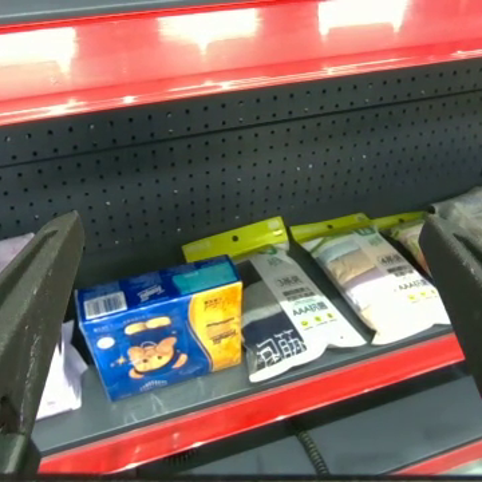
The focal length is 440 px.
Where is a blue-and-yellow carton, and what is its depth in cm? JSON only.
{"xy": [162, 328], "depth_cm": 44.1}
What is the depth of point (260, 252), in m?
0.630
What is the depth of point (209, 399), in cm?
50.0
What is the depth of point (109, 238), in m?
0.650
